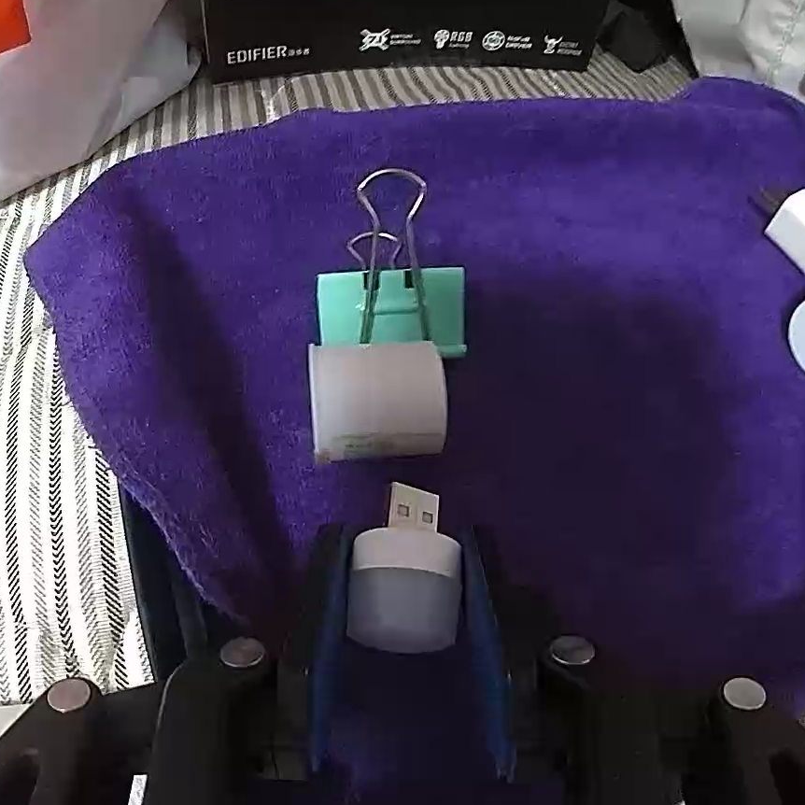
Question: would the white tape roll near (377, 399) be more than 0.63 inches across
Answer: yes

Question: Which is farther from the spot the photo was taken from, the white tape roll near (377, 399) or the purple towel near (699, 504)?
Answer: purple towel

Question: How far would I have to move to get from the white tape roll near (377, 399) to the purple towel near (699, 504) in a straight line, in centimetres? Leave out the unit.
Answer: 10.1

